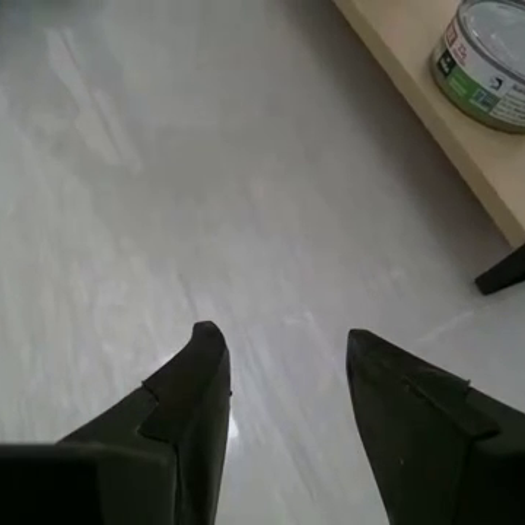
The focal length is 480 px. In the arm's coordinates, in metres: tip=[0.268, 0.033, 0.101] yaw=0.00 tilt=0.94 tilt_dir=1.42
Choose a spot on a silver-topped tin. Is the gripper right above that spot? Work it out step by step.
Silver-topped tin: pixel (514, 43)
Going straight down, the gripper lands at: (224, 445)
Gap right in the image ≈ 0.145 m
Gap up in the image ≈ 0.204 m
Image right, in the arm's axes = (cos(yaw), sin(yaw)) = (cos(0.00), sin(0.00)) = (1.000, 0.000)
Image up, in the arm's axes = (-sin(yaw), cos(yaw)) = (0.000, 1.000)
Move = gap right · image right + gap up · image up = 0.145 · (1.000, 0.000) + 0.204 · (0.000, 1.000) = (0.145, 0.204) m
Target = tip + move = (0.268, 0.033) + (0.145, 0.204) = (0.413, 0.237) m
Distance to move = √(0.145² + 0.204²) = 0.250 m
Lined up (within 0.02 m)? 0.250 ≥ 0.02, so no
